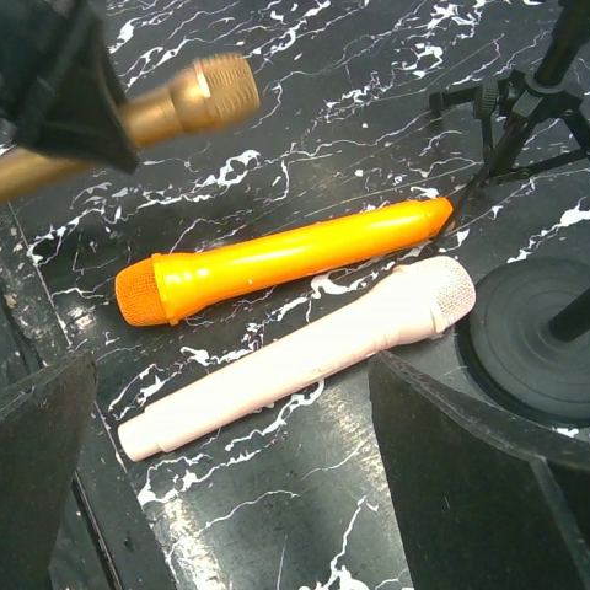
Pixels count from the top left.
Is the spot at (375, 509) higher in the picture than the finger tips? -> No.
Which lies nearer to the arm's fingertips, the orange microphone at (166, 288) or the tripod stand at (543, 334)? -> The orange microphone.
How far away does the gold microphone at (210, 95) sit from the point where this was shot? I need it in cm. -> 29.4 centimetres.
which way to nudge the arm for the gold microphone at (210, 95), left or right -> Left.
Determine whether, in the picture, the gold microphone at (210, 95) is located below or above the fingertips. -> Above.
